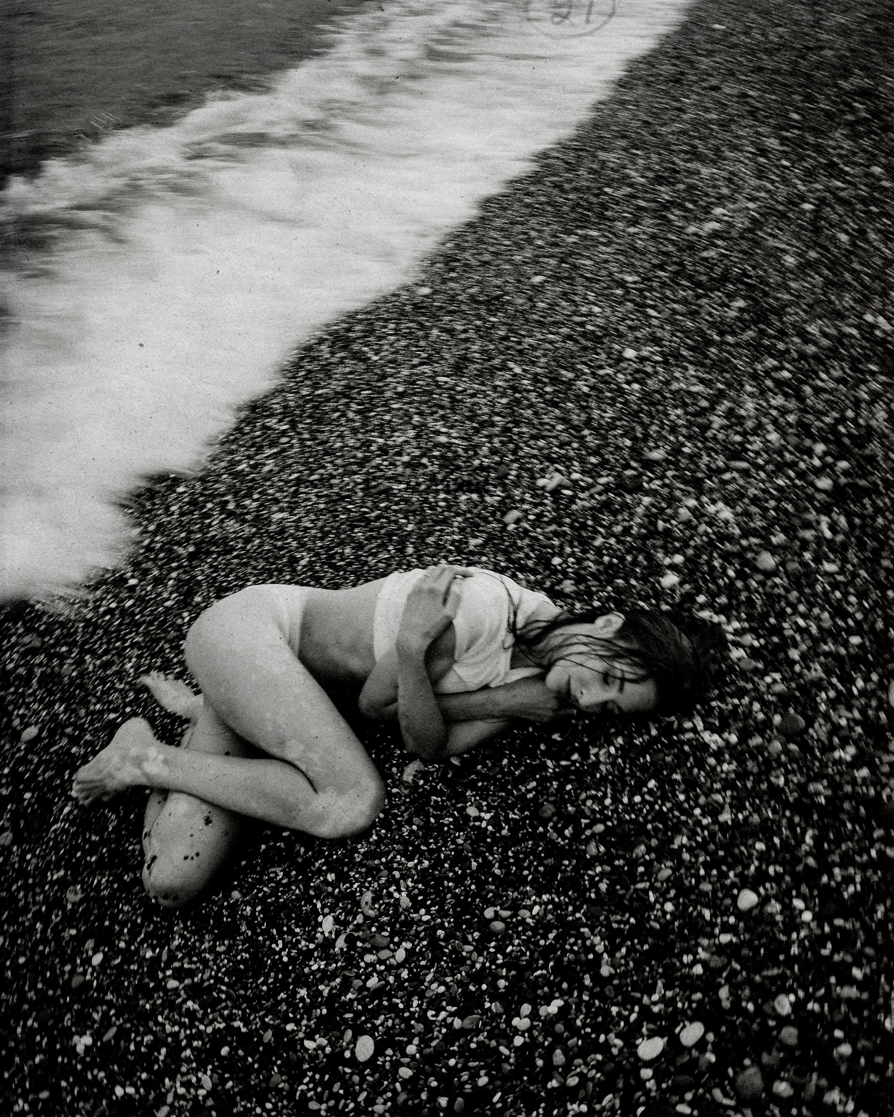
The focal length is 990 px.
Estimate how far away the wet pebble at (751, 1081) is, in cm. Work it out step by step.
Opposite edges: (749, 1067), (749, 1099)
Real size ≈ 4.7 cm
Apparent size = 1099 - 1067 = 32 px
Distance from the camera = focal length * real size / apparent size = 990 * 4.7 / 32 = 145.4 cm
